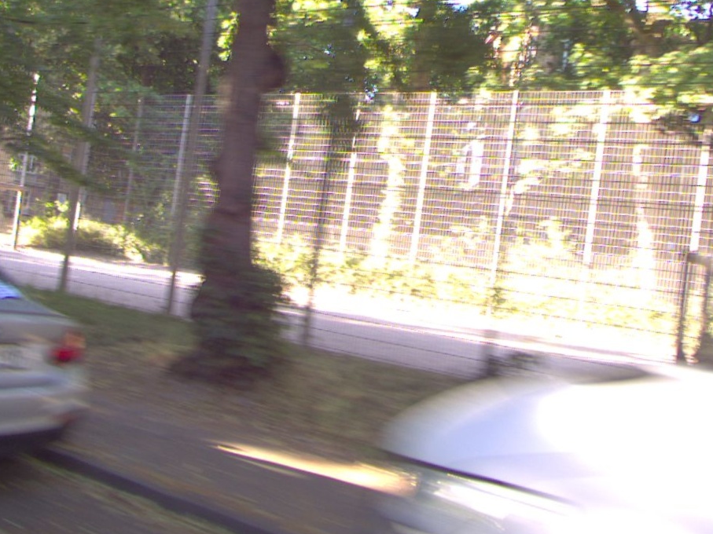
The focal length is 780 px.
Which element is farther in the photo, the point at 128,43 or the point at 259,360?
the point at 128,43

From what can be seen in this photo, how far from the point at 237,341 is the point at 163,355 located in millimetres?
1360

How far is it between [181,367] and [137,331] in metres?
2.52

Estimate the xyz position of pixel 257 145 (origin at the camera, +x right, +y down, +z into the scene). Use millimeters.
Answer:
(-956, -1120, 7398)

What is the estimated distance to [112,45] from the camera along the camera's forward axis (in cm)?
1262

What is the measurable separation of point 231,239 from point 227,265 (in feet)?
0.94

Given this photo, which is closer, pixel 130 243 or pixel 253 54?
pixel 253 54

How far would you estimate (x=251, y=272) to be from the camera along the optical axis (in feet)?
24.7

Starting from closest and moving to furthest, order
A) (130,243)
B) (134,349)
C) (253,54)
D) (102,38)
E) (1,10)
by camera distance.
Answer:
(253,54) < (134,349) < (1,10) < (102,38) < (130,243)

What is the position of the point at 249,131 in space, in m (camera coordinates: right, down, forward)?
(-1.01, -1.23, 7.28)

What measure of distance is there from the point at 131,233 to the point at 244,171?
23316 millimetres

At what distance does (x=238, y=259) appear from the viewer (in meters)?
7.37

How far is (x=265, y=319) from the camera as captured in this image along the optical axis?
24.6ft

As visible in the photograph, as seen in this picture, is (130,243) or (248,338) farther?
(130,243)

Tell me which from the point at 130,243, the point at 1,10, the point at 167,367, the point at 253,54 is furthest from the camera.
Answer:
the point at 130,243

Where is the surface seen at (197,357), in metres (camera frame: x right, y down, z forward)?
(-1.55, 0.84, 7.51)

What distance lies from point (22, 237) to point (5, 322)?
86.5 feet

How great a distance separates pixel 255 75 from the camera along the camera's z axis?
711cm

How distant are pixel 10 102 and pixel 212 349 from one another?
247 inches

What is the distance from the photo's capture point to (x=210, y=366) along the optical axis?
7.00 m

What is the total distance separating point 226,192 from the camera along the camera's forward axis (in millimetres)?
7298

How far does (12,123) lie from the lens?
414 inches

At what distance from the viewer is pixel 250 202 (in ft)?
23.9
